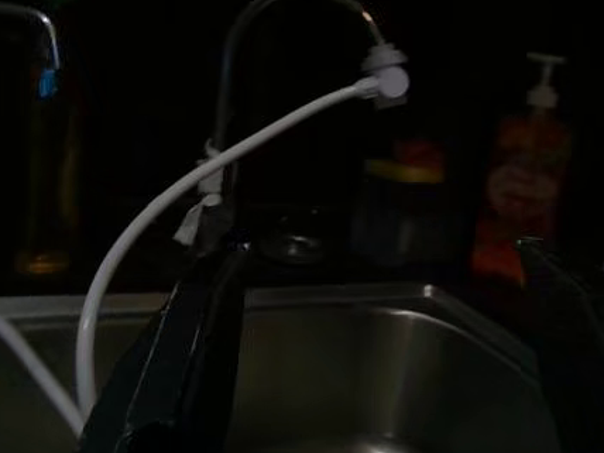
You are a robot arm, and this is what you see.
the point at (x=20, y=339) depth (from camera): 50.2 centimeters
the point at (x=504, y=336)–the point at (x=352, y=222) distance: 23.2 centimeters
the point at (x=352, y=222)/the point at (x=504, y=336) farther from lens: the point at (x=352, y=222)
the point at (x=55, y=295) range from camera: 53.7 centimeters
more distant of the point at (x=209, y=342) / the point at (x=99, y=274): the point at (x=99, y=274)
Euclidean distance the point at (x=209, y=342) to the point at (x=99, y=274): 36.0 centimeters
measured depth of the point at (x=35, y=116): 50.5 centimeters
